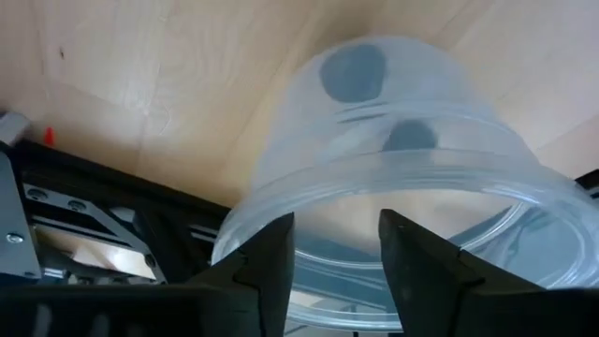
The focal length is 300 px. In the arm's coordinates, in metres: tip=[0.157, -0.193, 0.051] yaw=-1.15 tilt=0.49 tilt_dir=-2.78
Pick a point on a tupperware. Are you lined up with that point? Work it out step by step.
Tupperware: pixel (402, 178)
Where the gripper would land: (326, 114)
Gap right in the image ≈ 0.014 m
Gap up in the image ≈ 0.041 m (measured in the arm's xy plane; from this camera angle, the point appears below the landing spot)
Image right, in the arm's axes = (cos(yaw), sin(yaw)) = (cos(-1.15), sin(-1.15)) = (0.408, -0.913)
Image up, in the arm's axes = (-sin(yaw), cos(yaw)) = (0.913, 0.408)
Move = gap right × image right + gap up × image up = 0.014 × (0.408, -0.913) + 0.041 × (0.913, 0.408) = (0.043, 0.004) m
New position = tip + move = (0.157, -0.193) + (0.043, 0.004) = (0.200, -0.189) m
Distance to move = √(0.043² + 0.004²) = 0.043 m
Lined up (within 0.02 m)? 0.043 ≥ 0.02, so no
